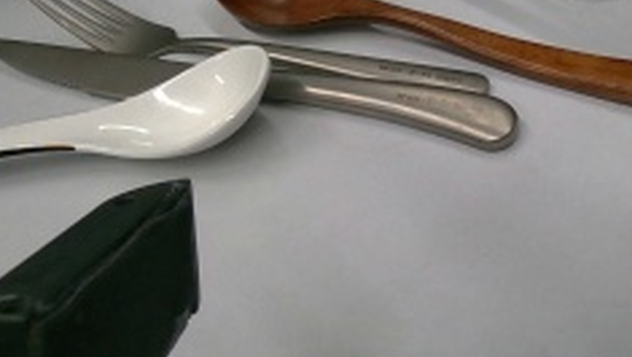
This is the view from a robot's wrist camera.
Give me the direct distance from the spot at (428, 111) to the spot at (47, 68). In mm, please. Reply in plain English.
I'd say 159 mm.

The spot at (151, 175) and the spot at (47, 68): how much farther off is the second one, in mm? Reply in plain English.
It's 49 mm farther away.

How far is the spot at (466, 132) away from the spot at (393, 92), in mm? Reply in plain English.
The distance is about 29 mm.

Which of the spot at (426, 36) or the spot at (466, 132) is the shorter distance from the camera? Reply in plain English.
The spot at (466, 132) sits closer.

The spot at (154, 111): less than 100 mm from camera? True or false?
False

